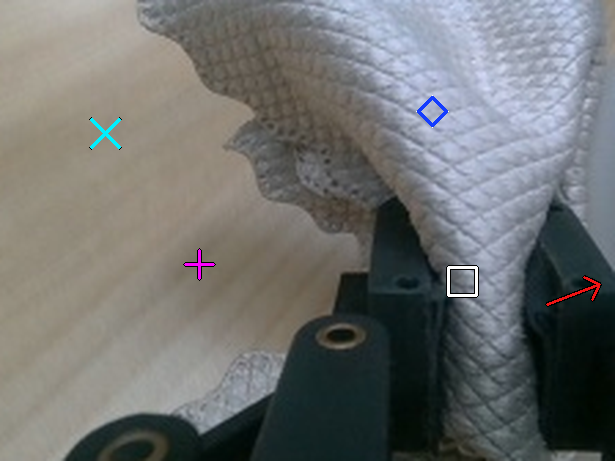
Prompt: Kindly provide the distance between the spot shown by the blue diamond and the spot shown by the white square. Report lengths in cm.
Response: The distance of the spot shown by the blue diamond from the spot shown by the white square is about 2.4 cm.

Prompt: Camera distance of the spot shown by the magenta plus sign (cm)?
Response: The camera sees the spot shown by the magenta plus sign at a depth of 17.5 cm.

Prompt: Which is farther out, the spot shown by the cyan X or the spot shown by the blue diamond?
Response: Depth comparison of the spot shown by the cyan X and the spot shown by the blue diamond: the farther is the spot shown by the cyan X.

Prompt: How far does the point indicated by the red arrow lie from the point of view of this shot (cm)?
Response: The range from the camera to the point indicated by the red arrow is 7.0 cm.

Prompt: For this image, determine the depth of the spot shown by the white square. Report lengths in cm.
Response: The distance from the camera to the spot shown by the white square is 8.0 cm.

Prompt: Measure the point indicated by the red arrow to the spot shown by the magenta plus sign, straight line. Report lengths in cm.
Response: Measured in 3D, the distance from the point indicated by the red arrow to the spot shown by the magenta plus sign is 12.3 cm.

